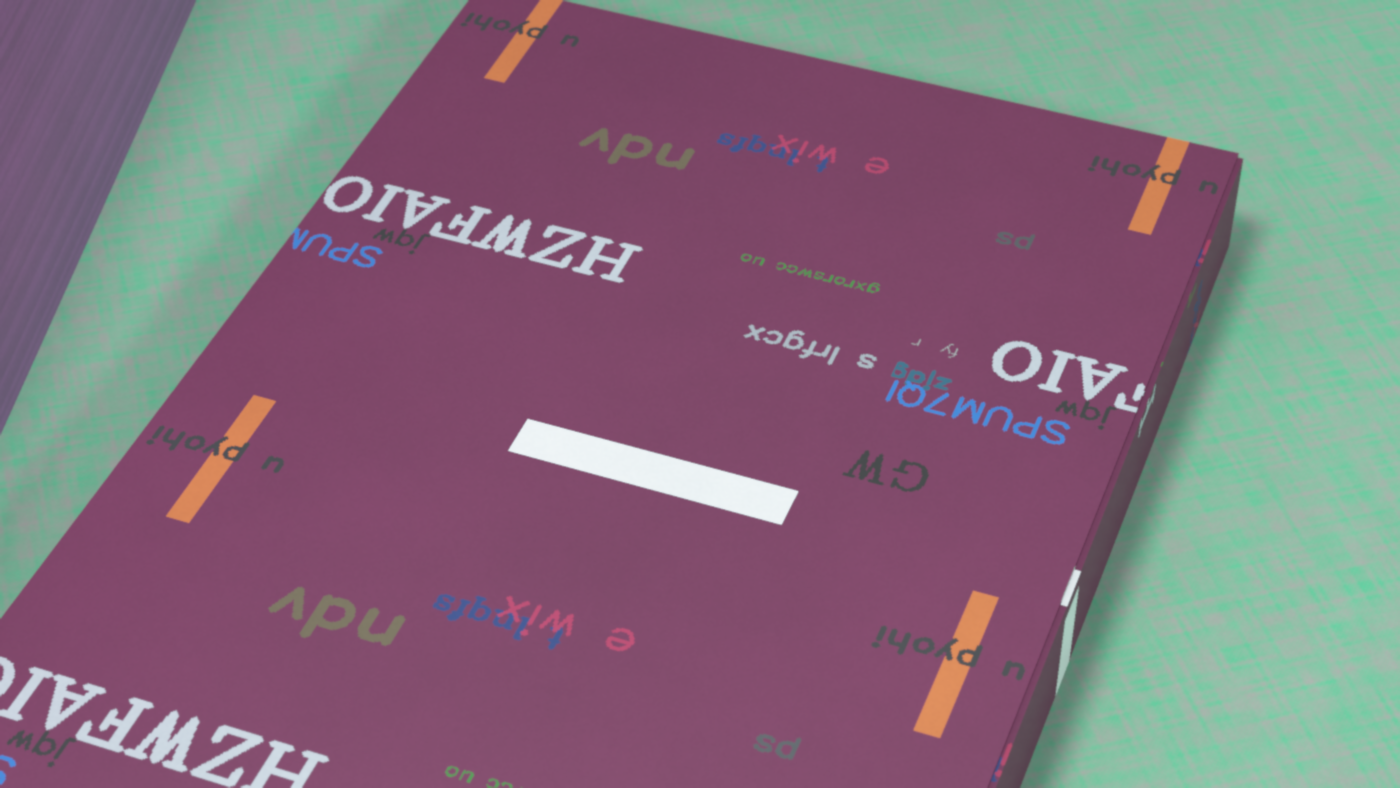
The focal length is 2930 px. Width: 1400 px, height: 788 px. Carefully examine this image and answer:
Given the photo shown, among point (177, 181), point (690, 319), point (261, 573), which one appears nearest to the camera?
point (261, 573)

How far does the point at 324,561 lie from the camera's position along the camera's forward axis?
18.35 inches

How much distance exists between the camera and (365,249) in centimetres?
52.3

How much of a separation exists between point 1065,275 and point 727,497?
0.270ft

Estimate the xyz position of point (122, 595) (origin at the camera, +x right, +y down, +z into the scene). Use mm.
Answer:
(-91, 32, 461)

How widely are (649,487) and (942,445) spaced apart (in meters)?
0.050

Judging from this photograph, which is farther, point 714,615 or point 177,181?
point 177,181

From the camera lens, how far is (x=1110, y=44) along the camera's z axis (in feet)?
1.991

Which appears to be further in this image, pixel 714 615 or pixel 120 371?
pixel 120 371

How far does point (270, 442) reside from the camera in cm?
48.6

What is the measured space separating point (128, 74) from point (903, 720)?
8.86 inches

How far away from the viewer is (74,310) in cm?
54.4

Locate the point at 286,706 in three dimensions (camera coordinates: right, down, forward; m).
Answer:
(-0.063, 0.047, 0.444)

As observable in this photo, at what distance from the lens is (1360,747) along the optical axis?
46.8 cm

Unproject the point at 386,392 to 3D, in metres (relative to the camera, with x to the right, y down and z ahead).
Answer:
(-0.053, 0.000, 0.495)

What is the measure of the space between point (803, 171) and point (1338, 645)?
0.132 meters

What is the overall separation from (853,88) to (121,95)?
0.143 metres

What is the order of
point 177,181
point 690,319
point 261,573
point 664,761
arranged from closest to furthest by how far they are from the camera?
point 664,761
point 261,573
point 690,319
point 177,181

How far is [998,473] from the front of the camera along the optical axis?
1.579 feet

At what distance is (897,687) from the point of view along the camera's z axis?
0.447m

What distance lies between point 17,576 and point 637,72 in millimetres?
154

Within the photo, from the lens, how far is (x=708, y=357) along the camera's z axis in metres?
0.502

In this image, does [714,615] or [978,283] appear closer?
[714,615]
